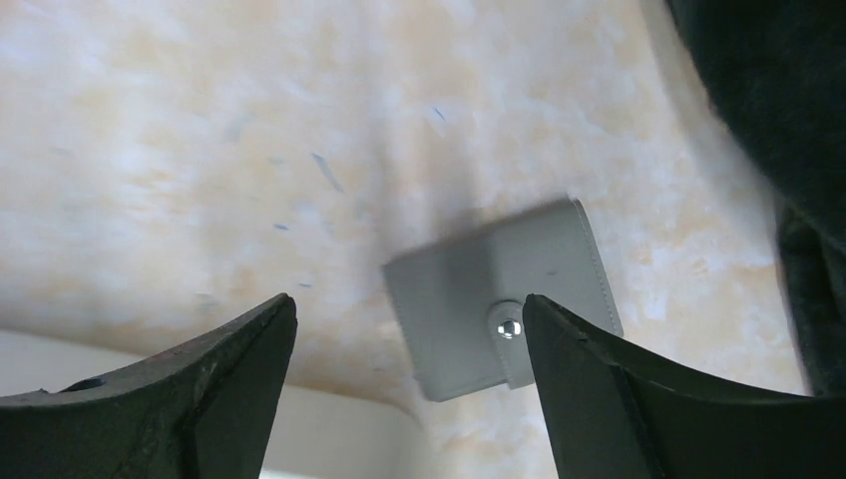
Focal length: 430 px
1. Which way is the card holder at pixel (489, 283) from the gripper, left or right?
right
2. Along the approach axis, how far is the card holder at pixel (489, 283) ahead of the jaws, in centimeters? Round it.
4 cm
